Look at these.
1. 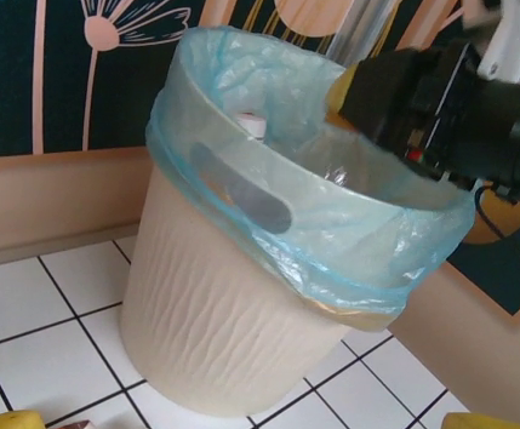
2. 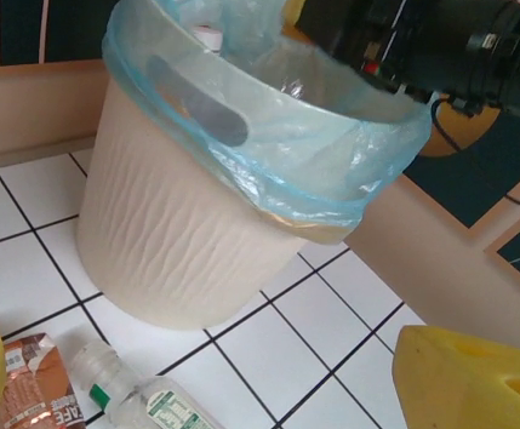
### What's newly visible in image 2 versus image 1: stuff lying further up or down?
down

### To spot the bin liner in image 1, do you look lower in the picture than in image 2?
yes

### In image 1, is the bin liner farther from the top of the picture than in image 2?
yes

